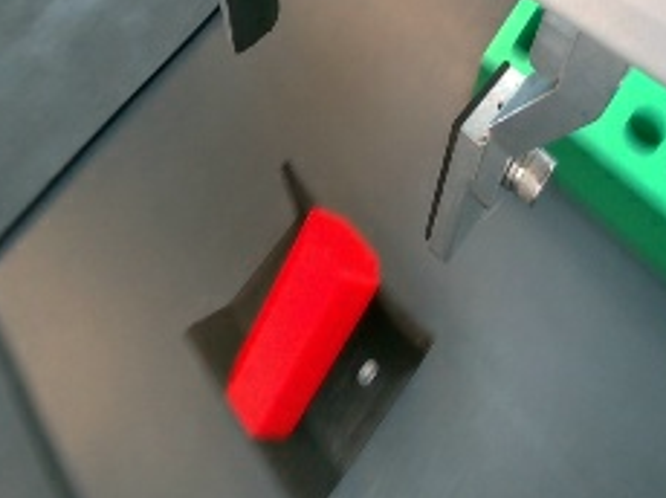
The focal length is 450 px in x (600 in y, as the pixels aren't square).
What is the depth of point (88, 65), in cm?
37.6
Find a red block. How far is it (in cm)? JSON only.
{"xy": [328, 279], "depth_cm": 23.5}
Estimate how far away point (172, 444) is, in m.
0.316
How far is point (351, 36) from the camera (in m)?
0.392
